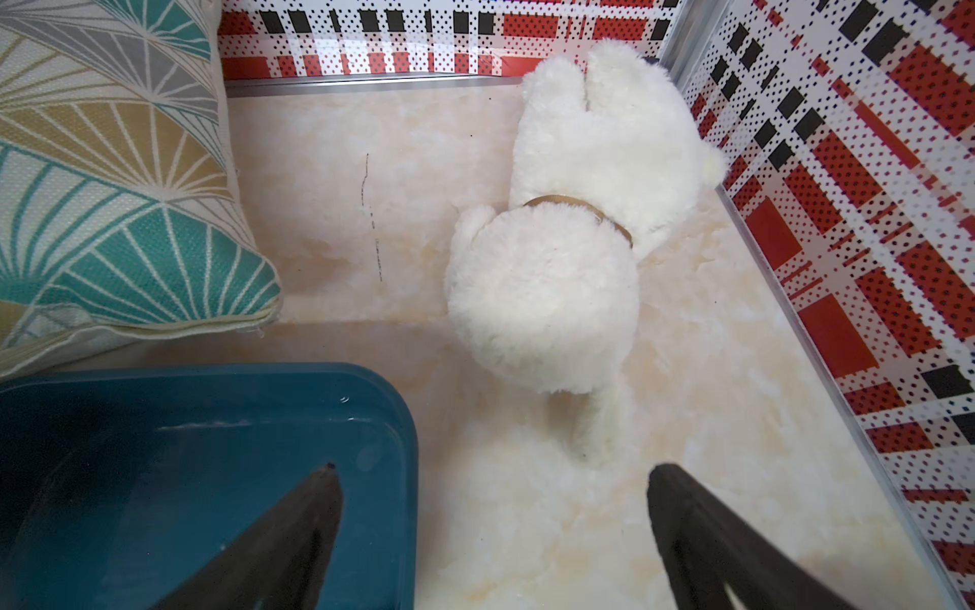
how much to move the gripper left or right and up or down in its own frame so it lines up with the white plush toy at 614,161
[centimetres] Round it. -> 8 centimetres right, then 6 centimetres up
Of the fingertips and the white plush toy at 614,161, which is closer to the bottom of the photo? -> the fingertips
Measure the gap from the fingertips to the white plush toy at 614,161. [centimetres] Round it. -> 20 centimetres
